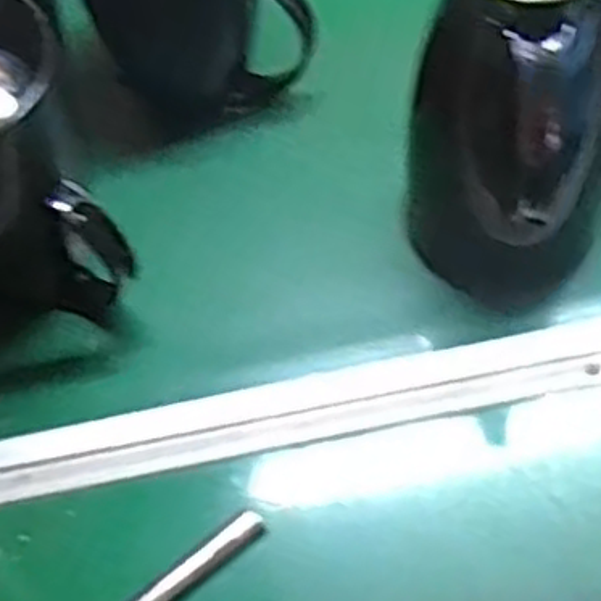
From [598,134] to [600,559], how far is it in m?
0.24

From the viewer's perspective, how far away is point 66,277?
669 millimetres

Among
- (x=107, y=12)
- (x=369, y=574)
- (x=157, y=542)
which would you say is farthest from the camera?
(x=107, y=12)

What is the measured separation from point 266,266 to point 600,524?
0.30 metres

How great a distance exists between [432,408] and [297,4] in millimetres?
287

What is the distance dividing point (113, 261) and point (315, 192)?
0.22 m

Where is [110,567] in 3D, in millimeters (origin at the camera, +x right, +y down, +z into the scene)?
(-115, 162, 613)

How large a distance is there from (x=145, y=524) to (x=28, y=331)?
141mm

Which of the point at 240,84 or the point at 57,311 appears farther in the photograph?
the point at 240,84

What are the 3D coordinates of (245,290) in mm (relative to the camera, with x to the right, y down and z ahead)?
(-38, -6, 723)

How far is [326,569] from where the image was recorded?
0.56 meters

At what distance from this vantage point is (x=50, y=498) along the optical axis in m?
0.61

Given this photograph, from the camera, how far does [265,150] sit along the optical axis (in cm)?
78.3

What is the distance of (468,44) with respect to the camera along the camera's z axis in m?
0.55

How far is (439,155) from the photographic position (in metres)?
0.61

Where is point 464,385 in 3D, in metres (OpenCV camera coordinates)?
(0.102, 0.053, 0.636)

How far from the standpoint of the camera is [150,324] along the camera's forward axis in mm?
674

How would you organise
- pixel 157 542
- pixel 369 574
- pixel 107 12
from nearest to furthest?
pixel 369 574
pixel 157 542
pixel 107 12

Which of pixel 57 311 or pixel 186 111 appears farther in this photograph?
pixel 186 111

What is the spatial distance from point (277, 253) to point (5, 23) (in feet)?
0.77

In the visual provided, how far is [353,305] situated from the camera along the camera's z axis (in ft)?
2.42

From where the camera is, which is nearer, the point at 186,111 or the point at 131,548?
the point at 131,548

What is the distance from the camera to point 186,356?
2.214 feet
